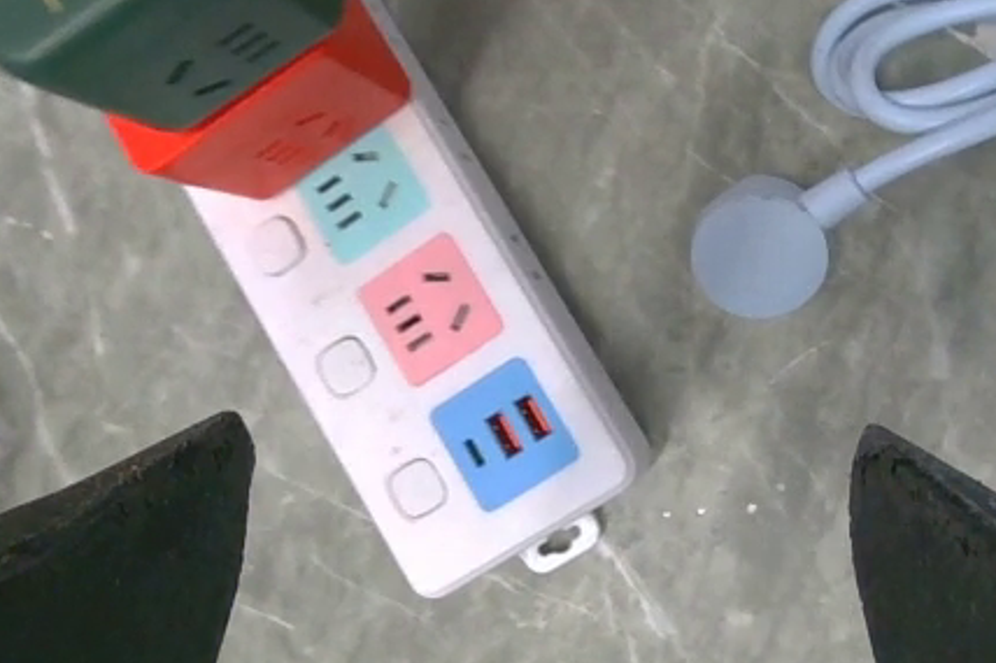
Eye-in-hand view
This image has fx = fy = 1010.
<question>which way from the gripper is the long white power strip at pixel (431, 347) in the image, left or right?</question>
<answer>left</answer>
<question>Does the red cube adapter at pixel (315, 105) lie to the left of the gripper? Write 1 for yes and 0 for no.</question>
<answer>1</answer>
<question>Which direction on screen, down or up, brings the red cube adapter to the long white power strip?</question>
<answer>down</answer>
<question>Does a 20 cm forward stroke of the gripper carry the fingertips past the long white power strip? Write 1 for yes and 0 for no.</question>
<answer>1</answer>
